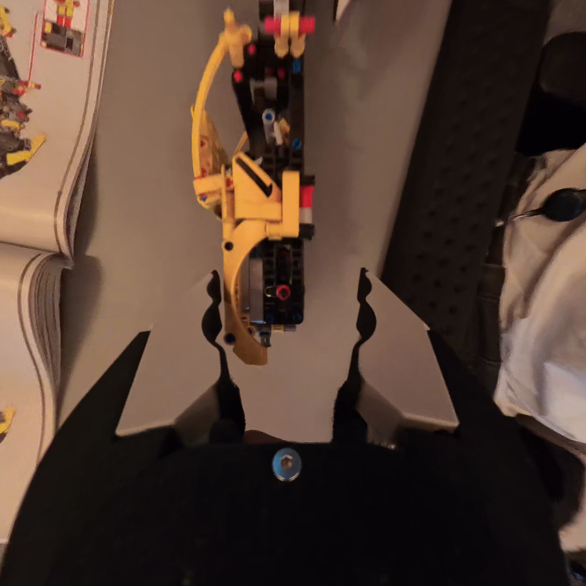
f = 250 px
Estimate how far the point at <37, 435> lies from the point at <531, 225> in the physical scene. Roughly is fine. -> 53 centimetres
I want to know how far the point at <315, 41> is from the camera. Roughly is fine. -> 23 centimetres
When you look at this photo, can you tell me which of the two, the point at <239, 308> or the point at <565, 48>, is positioned farther away from the camera that took it? -> The point at <565, 48>
Nearer to camera: the point at <531, 225>, or the point at <37, 435>? -> The point at <37, 435>
Estimate how far from the lens the point at <244, 333> is. Roughly is fine. -> 13 centimetres
